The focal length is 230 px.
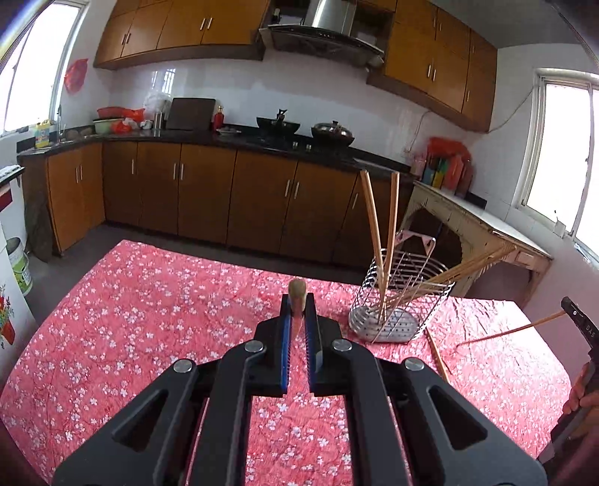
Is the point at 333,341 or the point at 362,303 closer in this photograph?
the point at 333,341

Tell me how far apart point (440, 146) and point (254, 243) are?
1.742 m

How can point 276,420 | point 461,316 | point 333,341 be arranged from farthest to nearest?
point 461,316
point 276,420
point 333,341

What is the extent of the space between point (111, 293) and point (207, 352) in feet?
0.632

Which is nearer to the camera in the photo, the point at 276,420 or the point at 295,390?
the point at 276,420

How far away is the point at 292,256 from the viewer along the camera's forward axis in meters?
1.614

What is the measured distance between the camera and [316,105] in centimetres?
162.4

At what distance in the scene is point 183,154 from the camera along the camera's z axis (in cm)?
124.4

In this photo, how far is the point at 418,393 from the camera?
49 mm

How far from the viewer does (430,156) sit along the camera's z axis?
1694mm

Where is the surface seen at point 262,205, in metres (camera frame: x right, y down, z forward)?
(-0.229, -0.239, 1.427)

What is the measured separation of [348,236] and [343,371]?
1519 millimetres

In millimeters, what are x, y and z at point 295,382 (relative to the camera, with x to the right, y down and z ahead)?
(-5, 171, 247)

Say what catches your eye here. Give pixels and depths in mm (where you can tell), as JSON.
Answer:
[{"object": "wire utensil holder", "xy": [401, 295]}, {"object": "red floral tablecloth", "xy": [150, 307], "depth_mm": 285}]

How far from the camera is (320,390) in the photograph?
0.206 ft

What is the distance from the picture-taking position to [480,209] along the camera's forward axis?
4.048 feet

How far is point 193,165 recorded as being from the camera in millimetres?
1283

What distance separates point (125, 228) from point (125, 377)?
1776mm
